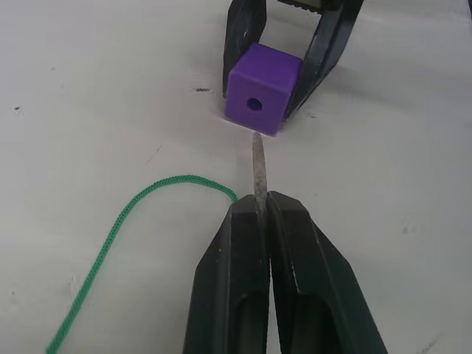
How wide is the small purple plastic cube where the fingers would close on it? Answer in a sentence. I'd say 32 millimetres.
